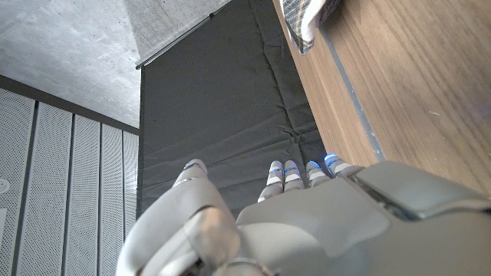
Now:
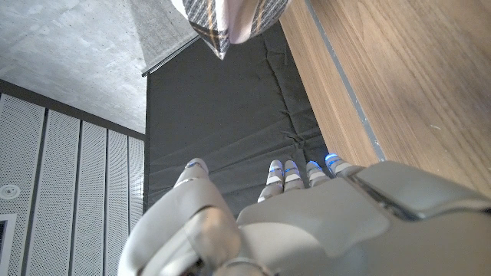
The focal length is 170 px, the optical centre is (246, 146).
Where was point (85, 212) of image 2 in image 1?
[78, 207]
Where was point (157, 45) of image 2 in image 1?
[151, 37]
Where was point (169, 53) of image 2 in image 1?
[164, 45]
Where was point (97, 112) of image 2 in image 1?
[90, 105]
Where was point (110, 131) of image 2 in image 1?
[104, 125]
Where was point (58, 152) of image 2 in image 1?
[50, 145]
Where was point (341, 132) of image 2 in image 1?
[337, 125]
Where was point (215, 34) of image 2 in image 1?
moved
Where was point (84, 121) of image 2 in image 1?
[77, 115]
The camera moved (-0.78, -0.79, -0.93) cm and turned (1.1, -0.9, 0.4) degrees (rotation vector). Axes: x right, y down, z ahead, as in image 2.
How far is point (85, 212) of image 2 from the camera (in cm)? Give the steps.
Same point in image 1: (78, 207)
Lens distortion: small, but non-square pixels can throw off triangulation
Depth ~ 115.9 cm
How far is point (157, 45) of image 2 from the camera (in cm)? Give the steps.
Same point in image 1: (151, 37)
Lens distortion: small, but non-square pixels can throw off triangulation
Depth ~ 100.6 cm
